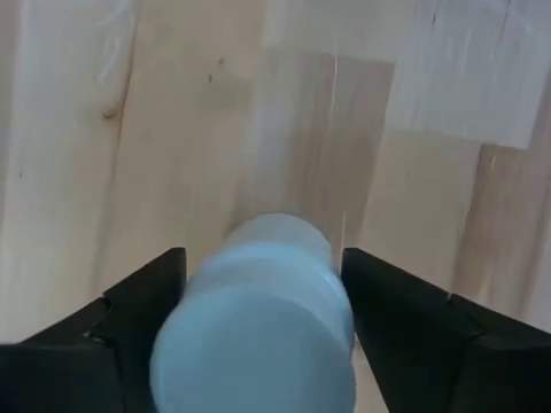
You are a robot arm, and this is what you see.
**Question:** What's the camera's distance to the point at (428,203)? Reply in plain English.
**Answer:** The point at (428,203) sits 12.7 cm from the camera.

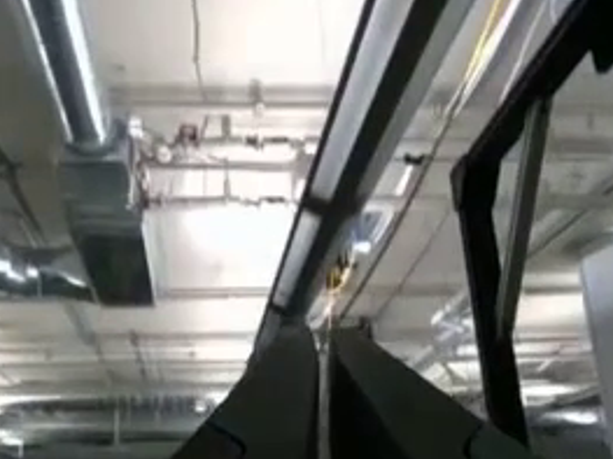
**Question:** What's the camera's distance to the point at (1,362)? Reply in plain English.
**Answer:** The point at (1,362) sits 521.6 cm from the camera.

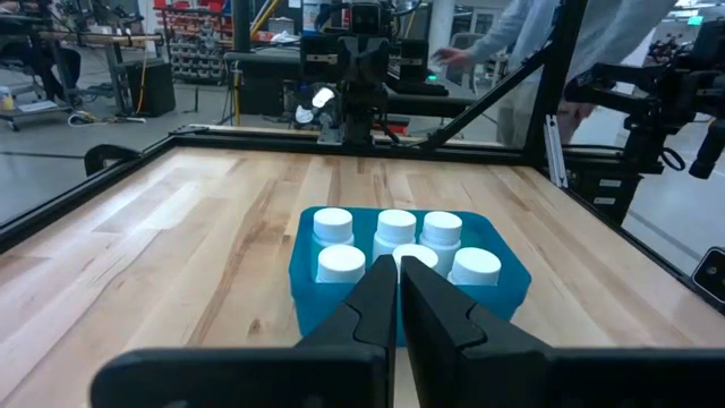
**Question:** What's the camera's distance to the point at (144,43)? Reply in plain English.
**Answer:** The point at (144,43) sits 343.9 cm from the camera.

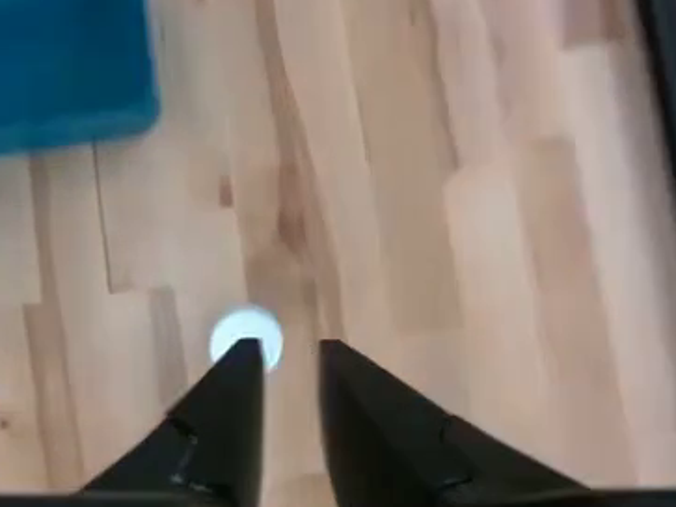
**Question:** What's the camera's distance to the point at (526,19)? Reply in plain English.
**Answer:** The point at (526,19) sits 41.9 cm from the camera.

